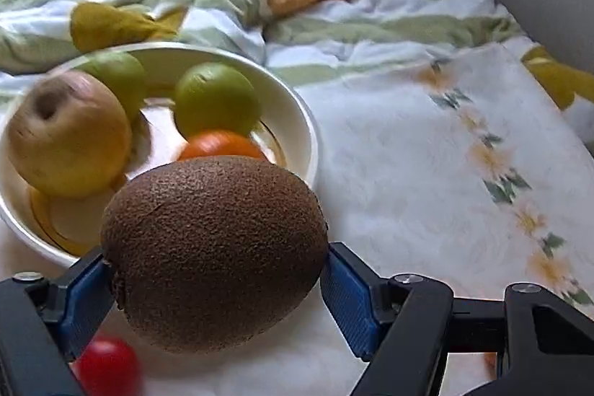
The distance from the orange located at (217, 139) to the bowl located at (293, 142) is 62mm.
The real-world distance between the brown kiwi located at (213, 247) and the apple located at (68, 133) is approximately 171mm.
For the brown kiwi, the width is 51mm.
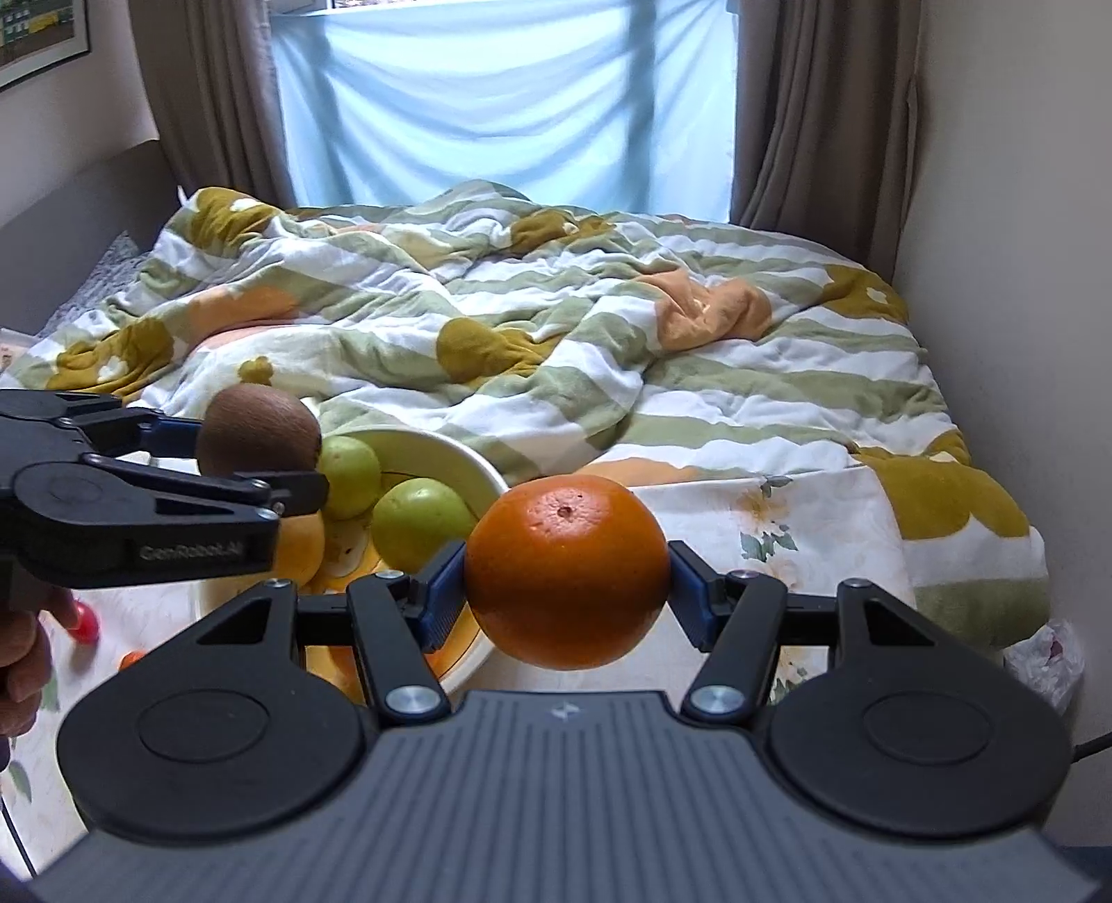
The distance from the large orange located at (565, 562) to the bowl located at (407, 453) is 223mm.
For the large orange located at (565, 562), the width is 48mm.
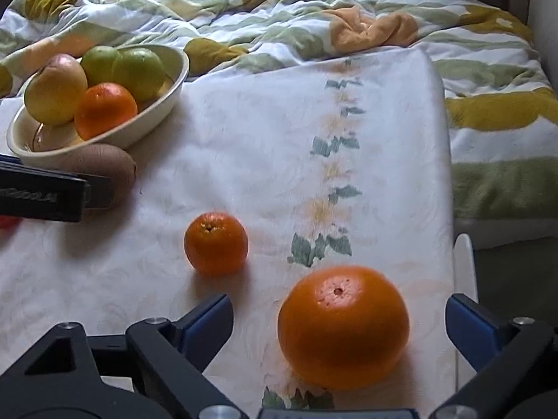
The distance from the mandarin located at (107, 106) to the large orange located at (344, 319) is 251mm.
